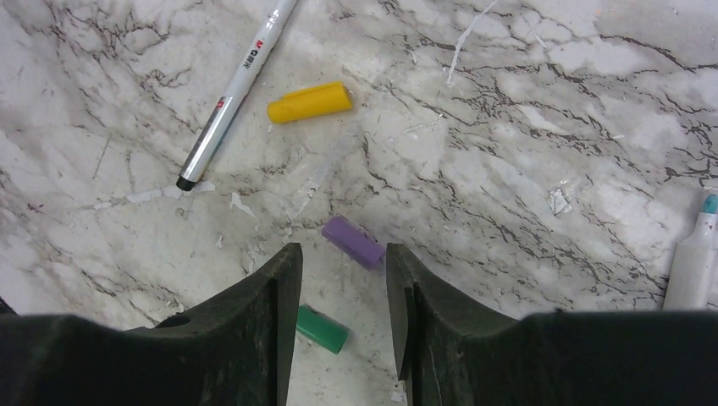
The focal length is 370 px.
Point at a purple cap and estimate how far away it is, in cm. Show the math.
Pixel: (342, 233)
Edge pixels: (328, 222), (378, 261)
Apparent size = sqrt((378 - 328)^2 + (261 - 222)^2) = 63 px
Physical size ≈ 3.0 cm
Distance = focal length * physical size / apparent size = 370 * 3.0 / 63 = 17.6 cm
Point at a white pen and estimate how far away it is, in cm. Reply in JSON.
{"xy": [267, 35], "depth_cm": 17.9}
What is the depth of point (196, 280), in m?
0.212
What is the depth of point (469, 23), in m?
0.162
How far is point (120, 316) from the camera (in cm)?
23.0
